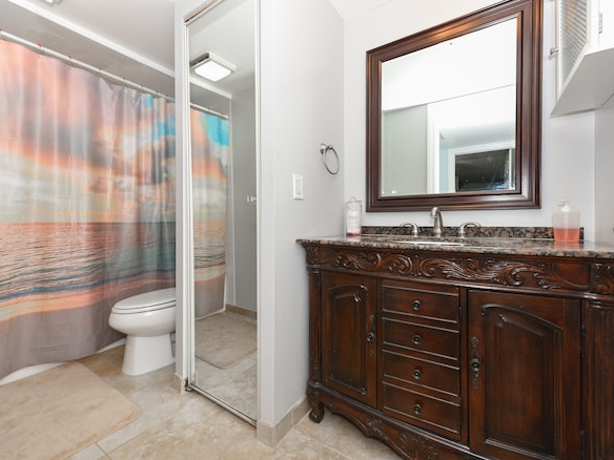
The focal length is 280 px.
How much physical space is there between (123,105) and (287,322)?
2.21m

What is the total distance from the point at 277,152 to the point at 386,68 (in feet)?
3.27

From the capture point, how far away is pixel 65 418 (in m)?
1.47

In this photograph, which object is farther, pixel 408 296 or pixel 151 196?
pixel 151 196

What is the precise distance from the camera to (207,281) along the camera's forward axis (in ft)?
5.73

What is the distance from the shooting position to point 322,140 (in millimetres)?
1661

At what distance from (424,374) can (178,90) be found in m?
2.04

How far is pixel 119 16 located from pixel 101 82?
1.73ft

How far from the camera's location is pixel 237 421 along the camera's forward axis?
148 centimetres

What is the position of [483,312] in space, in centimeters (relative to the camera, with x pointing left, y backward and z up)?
(-64, -104, -30)

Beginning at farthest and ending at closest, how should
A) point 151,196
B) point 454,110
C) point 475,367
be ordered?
point 151,196 → point 454,110 → point 475,367

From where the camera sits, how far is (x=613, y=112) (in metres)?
1.09

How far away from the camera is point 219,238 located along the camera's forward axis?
1.74m

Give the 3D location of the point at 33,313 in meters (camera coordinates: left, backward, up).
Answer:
(1.82, -1.79, -0.55)

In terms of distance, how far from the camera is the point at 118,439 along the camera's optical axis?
134cm

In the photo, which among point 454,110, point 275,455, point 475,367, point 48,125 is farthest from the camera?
point 48,125

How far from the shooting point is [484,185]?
148 centimetres

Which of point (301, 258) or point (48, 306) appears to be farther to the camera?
point (48, 306)

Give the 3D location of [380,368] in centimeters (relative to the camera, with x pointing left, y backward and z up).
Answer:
(-32, -125, -62)

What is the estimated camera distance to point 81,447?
128 cm

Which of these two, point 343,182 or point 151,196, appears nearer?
point 343,182

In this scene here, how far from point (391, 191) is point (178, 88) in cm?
149

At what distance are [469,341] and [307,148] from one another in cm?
116
